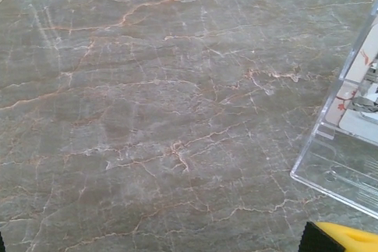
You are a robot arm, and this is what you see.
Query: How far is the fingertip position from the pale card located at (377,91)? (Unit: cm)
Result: Approx. 13.5cm.
